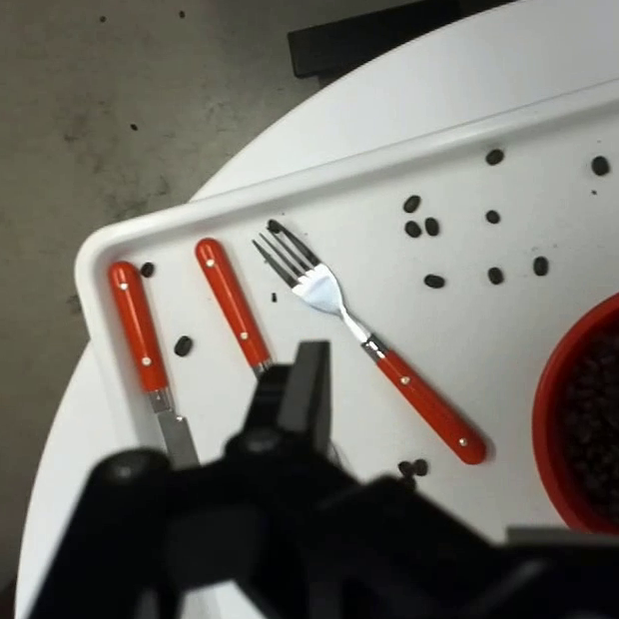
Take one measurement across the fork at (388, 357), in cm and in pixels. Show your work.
Physical size ≈ 19.6 cm
Edge pixels: (263, 232), (485, 455)
Apparent size = sqrt((485 - 263)^2 + (455 - 232)^2) = 315 px
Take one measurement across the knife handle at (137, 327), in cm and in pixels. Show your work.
Physical size ≈ 8.5 cm
Edge pixels: (120, 262), (154, 390)
Apparent size = sqrt((154 - 120)^2 + (390 - 262)^2) = 132 px
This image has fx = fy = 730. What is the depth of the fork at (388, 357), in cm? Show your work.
Depth = focal length * physical size / apparent size = 730 * 19.6 / 315 = 45.4 cm
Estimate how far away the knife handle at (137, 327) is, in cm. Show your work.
Depth = focal length * physical size / apparent size = 730 * 8.5 / 132 = 47.0 cm
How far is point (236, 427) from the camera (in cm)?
47.3
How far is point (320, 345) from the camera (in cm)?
15.0
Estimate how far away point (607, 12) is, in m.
0.437
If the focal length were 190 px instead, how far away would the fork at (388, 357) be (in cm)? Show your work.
Depth = focal length * physical size / apparent size = 190 * 19.6 / 315 = 11.8 cm
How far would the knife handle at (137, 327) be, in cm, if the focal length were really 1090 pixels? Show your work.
Depth = focal length * physical size / apparent size = 1090 * 8.5 / 132 = 70.2 cm
